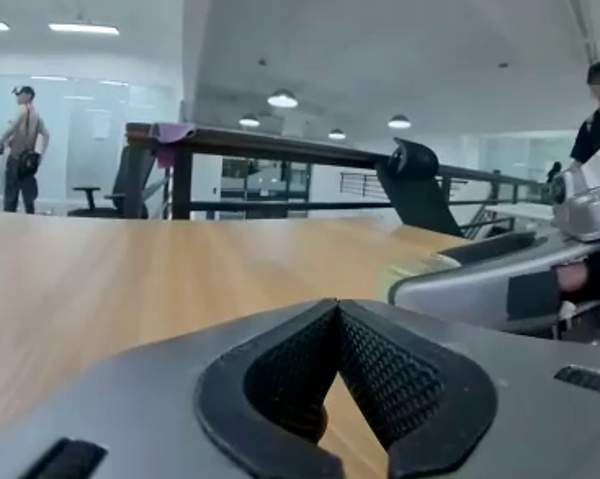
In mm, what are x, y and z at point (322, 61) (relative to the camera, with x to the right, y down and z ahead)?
(374, -3400, 3926)

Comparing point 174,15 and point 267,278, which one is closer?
point 267,278

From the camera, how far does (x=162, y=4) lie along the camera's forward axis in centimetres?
255.5

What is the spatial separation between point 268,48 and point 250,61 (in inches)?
25.92

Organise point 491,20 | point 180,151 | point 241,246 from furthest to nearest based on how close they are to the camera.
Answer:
point 491,20
point 180,151
point 241,246

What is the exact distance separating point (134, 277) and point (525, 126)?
6190 mm

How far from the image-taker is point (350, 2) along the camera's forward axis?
2.321 m

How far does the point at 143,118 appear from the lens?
404.3 centimetres

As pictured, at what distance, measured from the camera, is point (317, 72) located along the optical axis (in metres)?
4.393

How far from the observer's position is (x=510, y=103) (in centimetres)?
338.0

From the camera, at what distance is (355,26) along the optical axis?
2823mm

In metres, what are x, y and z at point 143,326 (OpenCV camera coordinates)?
(-0.152, 0.090, 0.229)

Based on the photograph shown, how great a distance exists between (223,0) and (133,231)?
388.1 cm

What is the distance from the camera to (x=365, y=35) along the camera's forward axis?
9.802 feet

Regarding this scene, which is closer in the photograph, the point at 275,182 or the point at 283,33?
the point at 283,33

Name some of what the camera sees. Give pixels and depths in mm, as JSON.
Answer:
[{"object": "railing", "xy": [278, 144], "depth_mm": 834}]

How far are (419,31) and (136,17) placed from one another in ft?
15.752

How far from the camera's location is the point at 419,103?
15.516 feet
